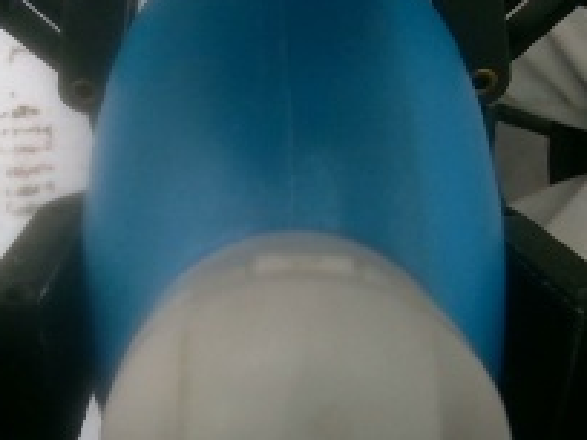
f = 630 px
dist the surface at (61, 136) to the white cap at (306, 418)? 32.0 cm
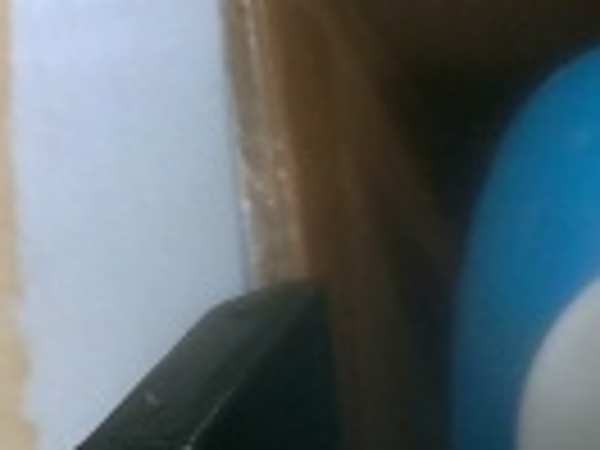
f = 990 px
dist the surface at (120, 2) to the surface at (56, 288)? 8.7 cm
